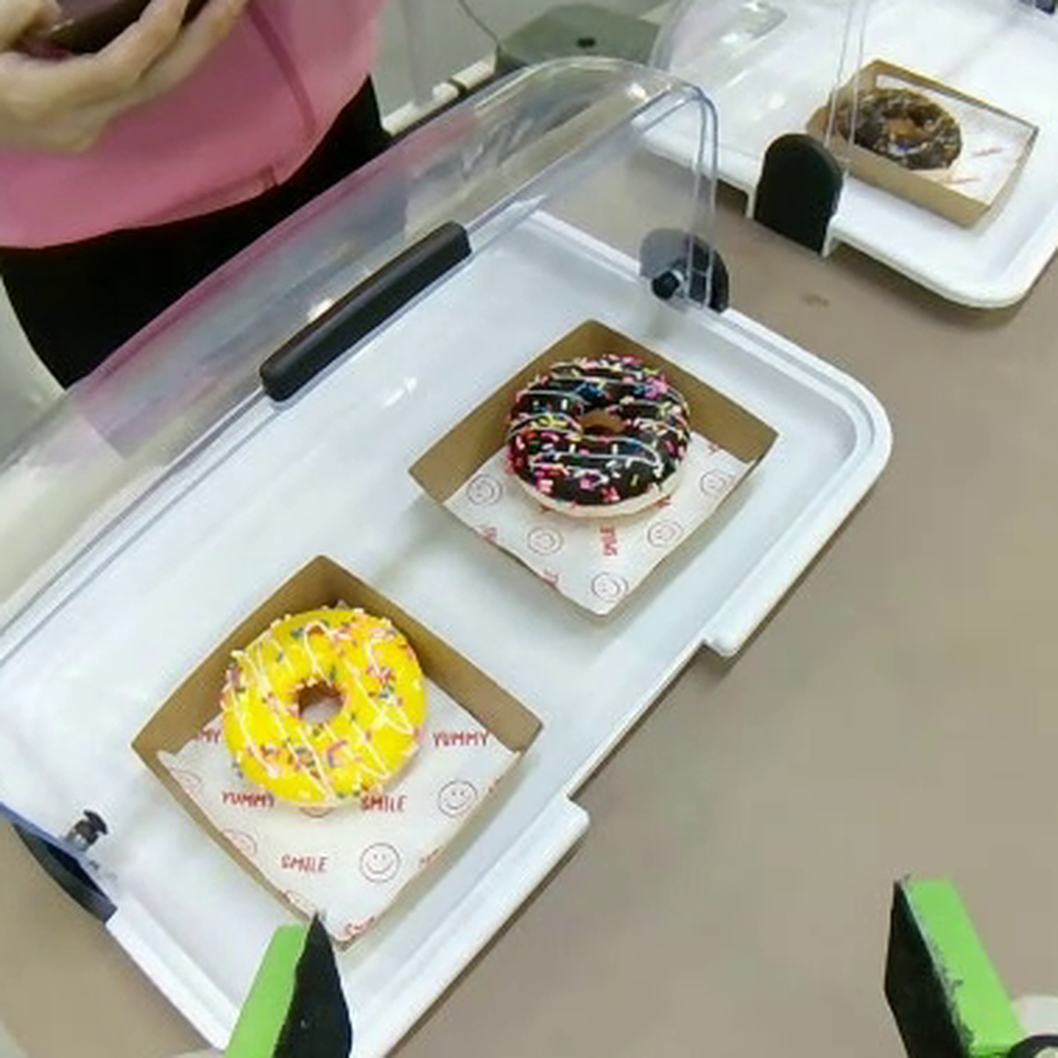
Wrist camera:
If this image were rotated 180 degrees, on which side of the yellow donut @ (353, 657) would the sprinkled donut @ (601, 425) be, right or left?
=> left
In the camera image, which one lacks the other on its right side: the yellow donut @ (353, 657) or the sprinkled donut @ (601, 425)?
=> the sprinkled donut
